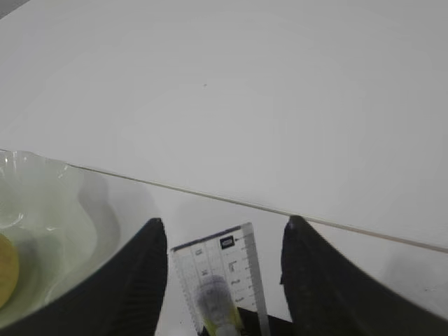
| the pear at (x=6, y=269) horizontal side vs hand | Left |
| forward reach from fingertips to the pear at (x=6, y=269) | 0.113 metres |
